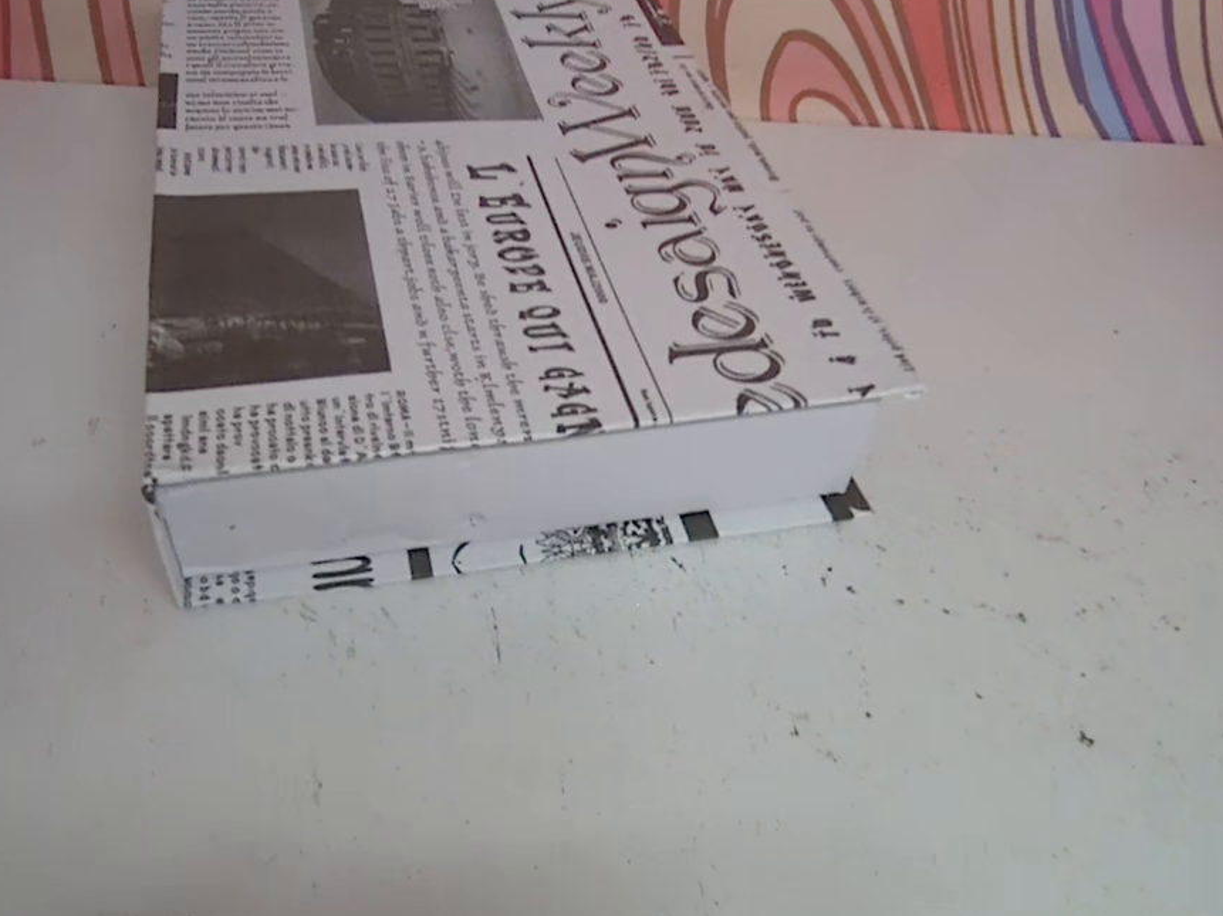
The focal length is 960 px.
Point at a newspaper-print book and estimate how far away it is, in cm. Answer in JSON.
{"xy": [504, 306], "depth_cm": 23.6}
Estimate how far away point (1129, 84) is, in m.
0.469
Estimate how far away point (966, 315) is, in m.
0.335
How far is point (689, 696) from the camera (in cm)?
22.1
